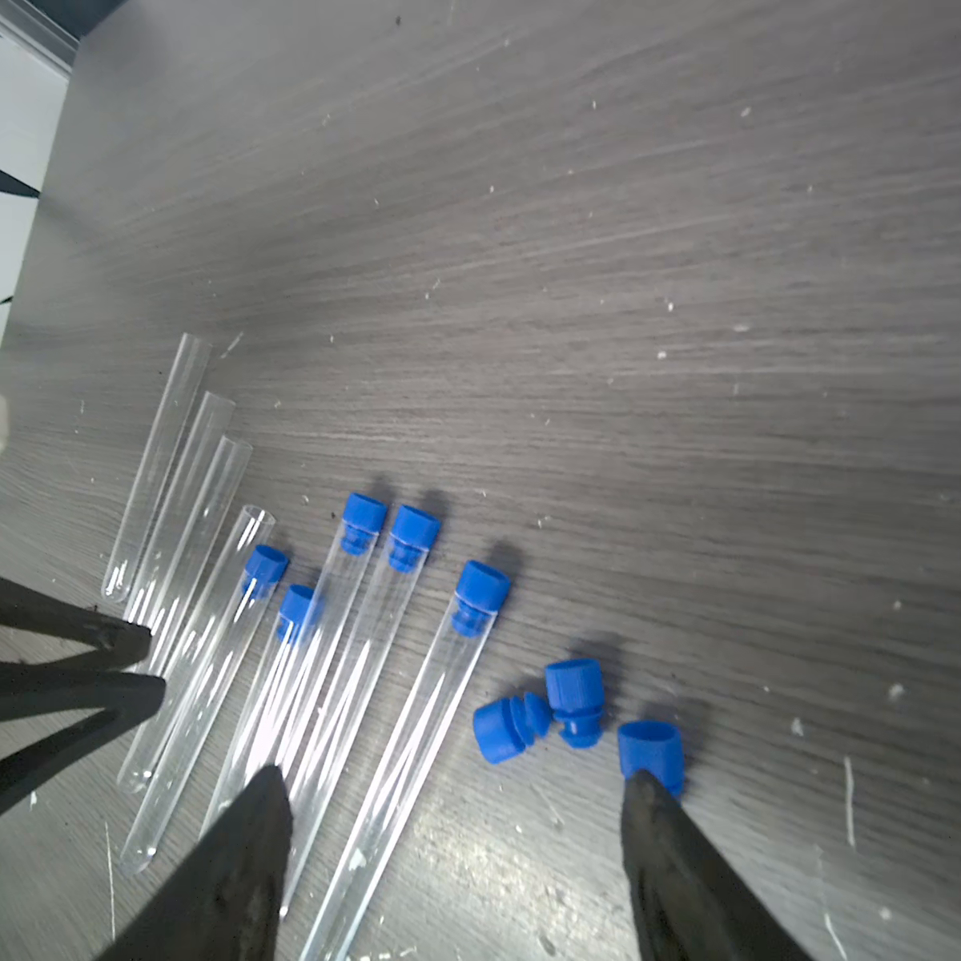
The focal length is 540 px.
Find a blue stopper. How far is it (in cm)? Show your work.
Position in the image: (650, 738)
Endpoints: (620, 759), (684, 759)
Size in pixels = 684 − 620 = 64 px
True size ≈ 1.6 cm
Distance = focal length × true size ÷ size in pixels = 540 × 1.6 ÷ 64 = 13.5 cm
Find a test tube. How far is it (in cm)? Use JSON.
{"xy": [458, 642], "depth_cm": 18.6}
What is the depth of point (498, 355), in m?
0.199
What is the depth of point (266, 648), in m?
0.246
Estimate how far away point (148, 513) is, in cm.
33.3
